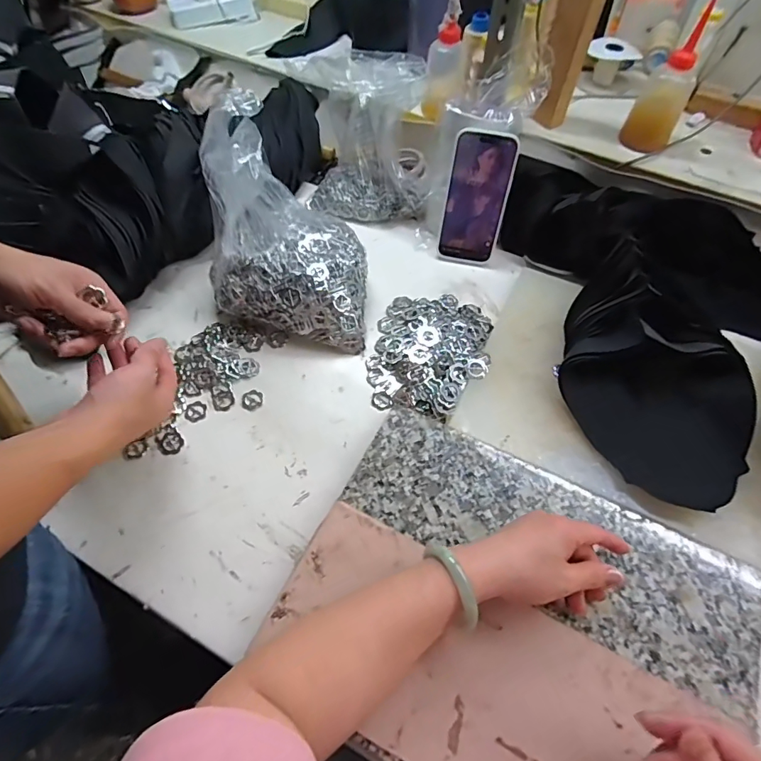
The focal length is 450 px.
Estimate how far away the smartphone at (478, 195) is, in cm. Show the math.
Edge pixels: (490, 132), (466, 261)
Physical span across the line of sight ~ 17.7 cm
Span in the image = sqrt((490 - 466)**2 + (261 - 132)**2) = 131 px
Depth = focal length * physical span / span in the image = 450 * 17.7 / 131 = 60.8 cm
